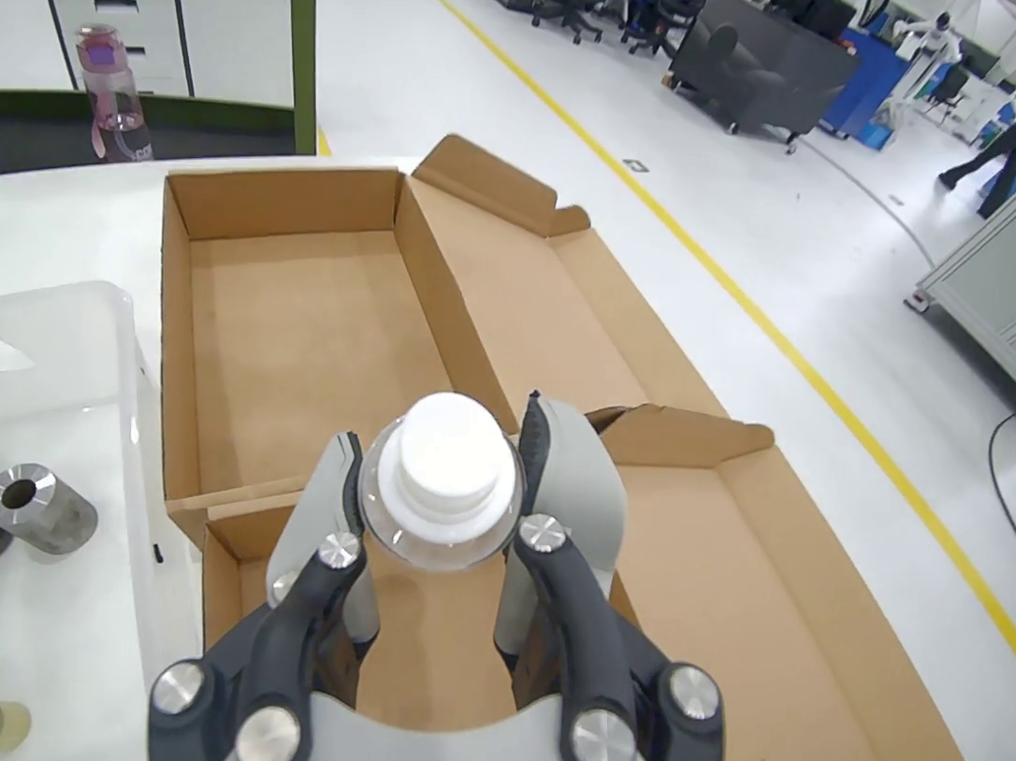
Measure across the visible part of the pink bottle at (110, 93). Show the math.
Real size ≈ 7.4 cm
Opposite edges: (89, 98), (136, 89)
Size in the image = √((136 − 89)² + (98 − 89)²) = 48 px
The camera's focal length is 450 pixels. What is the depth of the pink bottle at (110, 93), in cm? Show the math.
Distance from the camera = focal length × real size ÷ size in the image = 450 × 7.4 ÷ 48 = 69.4 cm
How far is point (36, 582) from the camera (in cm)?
26.3
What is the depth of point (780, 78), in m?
2.56
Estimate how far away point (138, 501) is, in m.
0.21
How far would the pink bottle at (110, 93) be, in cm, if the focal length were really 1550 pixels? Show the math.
Distance from the camera = focal length × real size ÷ size in the image = 1550 × 7.4 ÷ 48 = 239.0 cm
